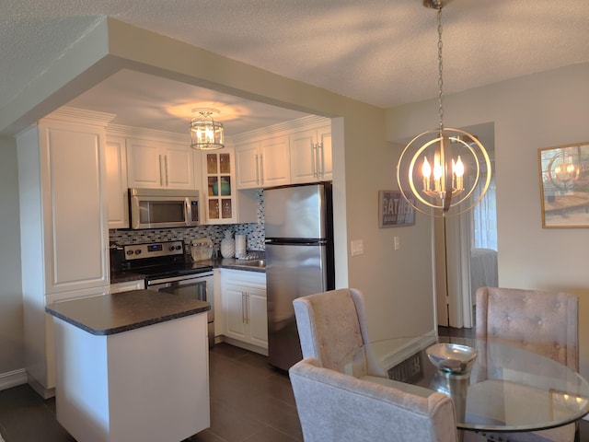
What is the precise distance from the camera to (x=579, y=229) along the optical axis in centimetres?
240

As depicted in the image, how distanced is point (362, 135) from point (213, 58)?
4.77 ft

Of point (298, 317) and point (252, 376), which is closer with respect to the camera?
point (298, 317)

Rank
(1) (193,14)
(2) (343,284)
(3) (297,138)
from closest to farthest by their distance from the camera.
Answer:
(1) (193,14) → (2) (343,284) → (3) (297,138)

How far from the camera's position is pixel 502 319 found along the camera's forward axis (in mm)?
2119

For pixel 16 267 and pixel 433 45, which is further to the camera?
pixel 16 267

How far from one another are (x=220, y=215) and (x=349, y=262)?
76.4 inches

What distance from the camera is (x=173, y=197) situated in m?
3.96

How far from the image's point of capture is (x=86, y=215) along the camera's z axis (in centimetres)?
307

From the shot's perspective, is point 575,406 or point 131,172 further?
point 131,172

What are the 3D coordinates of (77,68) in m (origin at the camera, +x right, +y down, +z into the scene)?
(-1.03, -0.72, 1.82)

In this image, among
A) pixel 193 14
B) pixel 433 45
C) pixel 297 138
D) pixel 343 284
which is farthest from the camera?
pixel 297 138

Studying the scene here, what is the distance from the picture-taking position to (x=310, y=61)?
2.18m

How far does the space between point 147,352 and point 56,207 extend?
5.13 feet

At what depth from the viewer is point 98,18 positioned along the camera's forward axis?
165 centimetres

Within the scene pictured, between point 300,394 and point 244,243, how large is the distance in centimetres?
360

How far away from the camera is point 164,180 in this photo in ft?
13.0

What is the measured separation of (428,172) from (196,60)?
1277mm

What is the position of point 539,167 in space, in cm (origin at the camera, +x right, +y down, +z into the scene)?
(163, -36, 255)

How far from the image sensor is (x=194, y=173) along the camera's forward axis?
166 inches

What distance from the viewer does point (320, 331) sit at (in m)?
2.04

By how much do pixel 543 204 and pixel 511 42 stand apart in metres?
1.09

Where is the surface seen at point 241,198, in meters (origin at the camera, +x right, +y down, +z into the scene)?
(-0.61, -0.26, 4.41)
